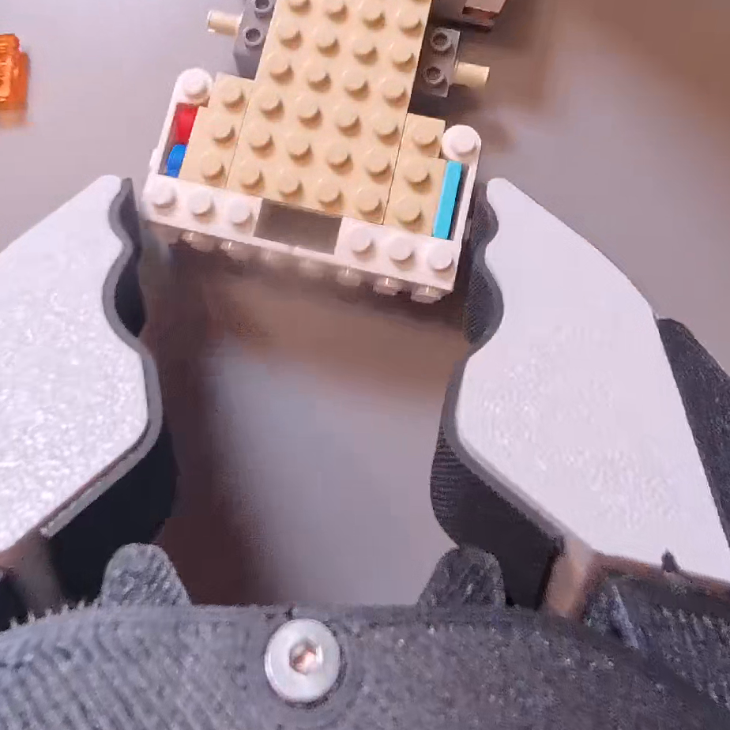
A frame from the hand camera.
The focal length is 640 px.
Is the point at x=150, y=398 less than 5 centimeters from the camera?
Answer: Nope
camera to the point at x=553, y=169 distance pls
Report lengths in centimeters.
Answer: 14.6
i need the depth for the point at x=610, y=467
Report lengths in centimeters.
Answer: 7.6
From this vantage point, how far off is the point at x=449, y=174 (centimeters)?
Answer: 12.3
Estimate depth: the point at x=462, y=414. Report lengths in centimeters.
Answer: 8.0
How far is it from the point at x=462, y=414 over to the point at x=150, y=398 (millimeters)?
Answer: 37
